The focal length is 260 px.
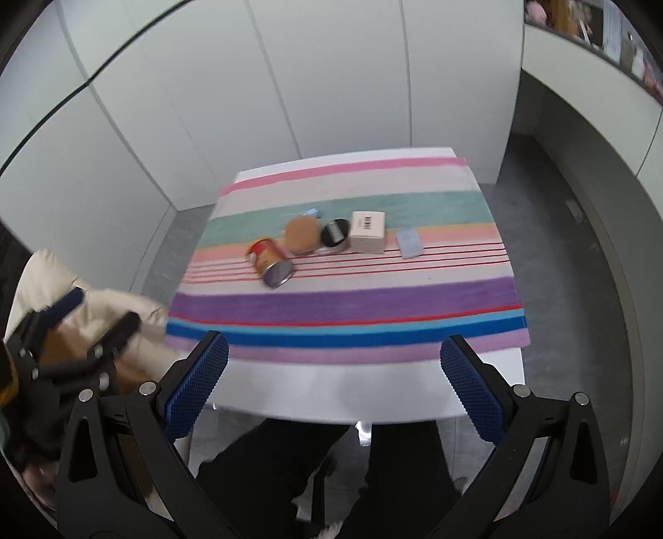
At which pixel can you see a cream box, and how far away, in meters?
(368,231), 0.370 meters

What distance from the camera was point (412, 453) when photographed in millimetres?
287

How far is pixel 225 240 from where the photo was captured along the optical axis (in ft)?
1.588

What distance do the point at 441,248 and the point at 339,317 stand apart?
195 mm

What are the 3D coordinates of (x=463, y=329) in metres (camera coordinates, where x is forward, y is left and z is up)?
(0.307, -0.179, -0.092)

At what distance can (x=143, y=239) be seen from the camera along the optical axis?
1102 millimetres

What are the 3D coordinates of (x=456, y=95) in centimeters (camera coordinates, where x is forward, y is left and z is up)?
(69.2, -44.6, 59.4)

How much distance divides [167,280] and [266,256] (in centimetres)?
100.6

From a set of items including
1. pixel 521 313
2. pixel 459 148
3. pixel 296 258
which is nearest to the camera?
pixel 521 313

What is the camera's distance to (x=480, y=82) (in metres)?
0.618

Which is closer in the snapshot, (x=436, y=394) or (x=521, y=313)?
(x=436, y=394)

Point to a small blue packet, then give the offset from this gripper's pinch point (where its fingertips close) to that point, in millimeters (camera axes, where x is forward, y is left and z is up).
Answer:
(313, 212), offset (321, 35, 124)

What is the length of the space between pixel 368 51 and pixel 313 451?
105.8 centimetres

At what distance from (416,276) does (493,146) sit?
885 millimetres

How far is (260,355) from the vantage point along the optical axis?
1.129 feet

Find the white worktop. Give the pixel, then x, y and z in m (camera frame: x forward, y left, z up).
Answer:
(332,386), at (0.305, 0.000, -0.162)

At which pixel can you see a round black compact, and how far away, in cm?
[335, 236], 38.3 cm

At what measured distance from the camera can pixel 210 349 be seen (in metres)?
0.095

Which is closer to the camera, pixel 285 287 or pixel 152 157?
pixel 285 287

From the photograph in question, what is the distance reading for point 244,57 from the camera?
631 mm

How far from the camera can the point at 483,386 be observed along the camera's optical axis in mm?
72

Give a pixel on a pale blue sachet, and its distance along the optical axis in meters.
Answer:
[408, 244], 0.383 meters

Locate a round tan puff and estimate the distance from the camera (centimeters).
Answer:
(301, 235), 40.5 centimeters
